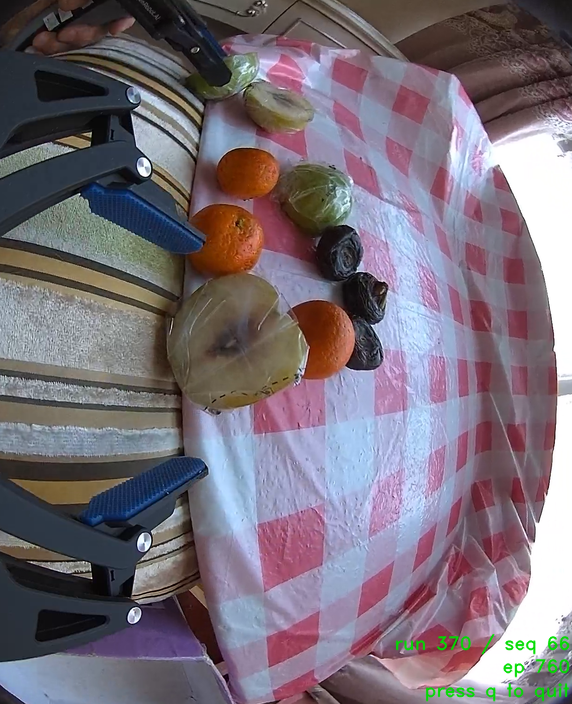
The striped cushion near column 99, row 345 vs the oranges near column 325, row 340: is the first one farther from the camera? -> no
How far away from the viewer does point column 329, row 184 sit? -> 0.172 m
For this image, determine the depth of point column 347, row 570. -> 0.188 m
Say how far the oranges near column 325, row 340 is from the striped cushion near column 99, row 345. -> 0.104 m
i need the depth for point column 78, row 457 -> 0.085 m
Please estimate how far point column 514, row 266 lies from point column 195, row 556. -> 0.686 m
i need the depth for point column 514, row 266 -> 0.435 m
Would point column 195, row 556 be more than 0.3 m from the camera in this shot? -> no
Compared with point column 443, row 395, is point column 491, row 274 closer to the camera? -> no
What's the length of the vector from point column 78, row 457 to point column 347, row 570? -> 0.225 m
